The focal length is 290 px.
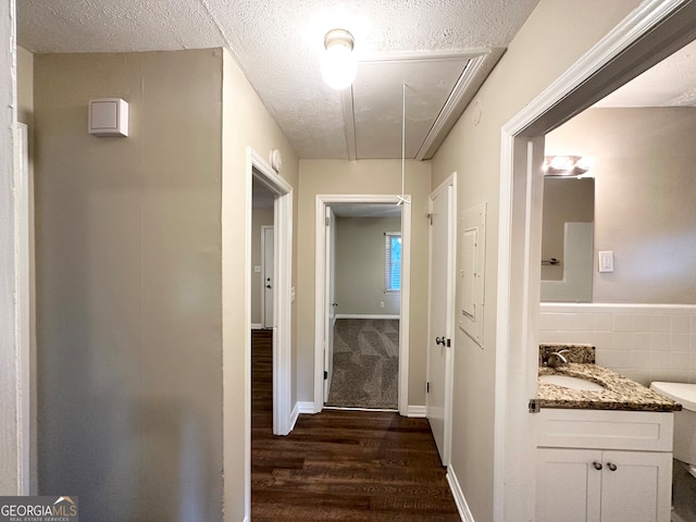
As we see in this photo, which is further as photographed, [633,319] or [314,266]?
[314,266]

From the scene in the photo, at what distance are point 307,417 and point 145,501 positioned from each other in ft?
4.98

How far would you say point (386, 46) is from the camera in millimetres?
1220

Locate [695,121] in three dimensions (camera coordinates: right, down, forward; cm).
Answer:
(201, -81, 168)

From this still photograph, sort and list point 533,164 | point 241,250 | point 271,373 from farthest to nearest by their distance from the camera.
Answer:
point 271,373 → point 241,250 → point 533,164

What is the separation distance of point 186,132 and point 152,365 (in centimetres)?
102

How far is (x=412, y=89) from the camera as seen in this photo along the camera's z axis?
153 centimetres

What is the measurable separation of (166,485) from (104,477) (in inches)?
11.2

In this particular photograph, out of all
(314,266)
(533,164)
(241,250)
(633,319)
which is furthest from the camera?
(314,266)

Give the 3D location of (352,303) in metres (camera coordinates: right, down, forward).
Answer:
(0.11, 0.96, 6.47)

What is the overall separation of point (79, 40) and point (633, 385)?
2.94 metres

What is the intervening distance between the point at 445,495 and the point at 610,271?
67.3 inches

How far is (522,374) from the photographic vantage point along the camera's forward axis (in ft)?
3.85

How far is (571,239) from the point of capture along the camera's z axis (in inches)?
71.2

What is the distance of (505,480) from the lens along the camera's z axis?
47.2 inches

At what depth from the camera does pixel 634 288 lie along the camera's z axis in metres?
1.73

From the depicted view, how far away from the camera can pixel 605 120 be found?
5.74 feet

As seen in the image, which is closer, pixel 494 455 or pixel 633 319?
pixel 494 455

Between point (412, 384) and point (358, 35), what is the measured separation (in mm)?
2594

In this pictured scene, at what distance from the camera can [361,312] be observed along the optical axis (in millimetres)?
6480

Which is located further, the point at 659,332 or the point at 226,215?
the point at 659,332

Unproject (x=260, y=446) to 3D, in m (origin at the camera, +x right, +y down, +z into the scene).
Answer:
(-0.68, 1.44, 2.25)

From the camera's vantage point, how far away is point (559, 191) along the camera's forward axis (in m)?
1.81
